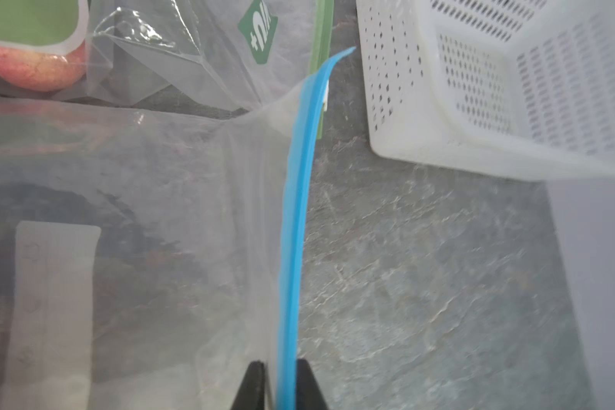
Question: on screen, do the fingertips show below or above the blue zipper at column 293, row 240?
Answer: below

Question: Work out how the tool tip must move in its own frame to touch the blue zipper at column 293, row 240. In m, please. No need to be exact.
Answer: 0.01 right, then 0.05 up, then 0.00 forward

